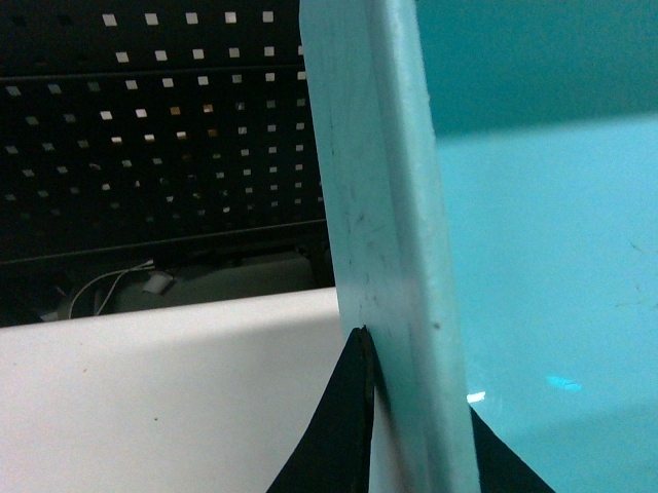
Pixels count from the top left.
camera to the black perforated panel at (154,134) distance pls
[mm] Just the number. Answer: 506
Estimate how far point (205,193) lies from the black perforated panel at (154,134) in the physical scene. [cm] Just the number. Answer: 11.8
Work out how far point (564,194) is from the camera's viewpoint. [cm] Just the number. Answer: 16.1
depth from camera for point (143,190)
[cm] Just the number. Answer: 57.2
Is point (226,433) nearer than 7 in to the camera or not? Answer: no
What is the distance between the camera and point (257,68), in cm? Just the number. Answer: 45.5
